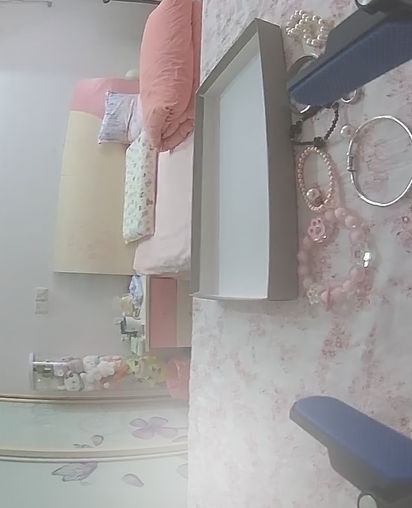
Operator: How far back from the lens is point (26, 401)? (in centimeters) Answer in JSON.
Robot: {"answer_cm": 199}
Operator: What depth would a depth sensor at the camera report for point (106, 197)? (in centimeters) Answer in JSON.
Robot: {"answer_cm": 233}
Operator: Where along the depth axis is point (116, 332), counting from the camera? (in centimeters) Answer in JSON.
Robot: {"answer_cm": 234}
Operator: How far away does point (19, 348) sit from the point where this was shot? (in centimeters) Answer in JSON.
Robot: {"answer_cm": 208}
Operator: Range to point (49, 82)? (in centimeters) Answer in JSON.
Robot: {"answer_cm": 230}
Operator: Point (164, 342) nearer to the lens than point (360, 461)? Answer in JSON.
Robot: {"answer": false}
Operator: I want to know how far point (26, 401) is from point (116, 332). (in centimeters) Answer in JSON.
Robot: {"answer_cm": 81}
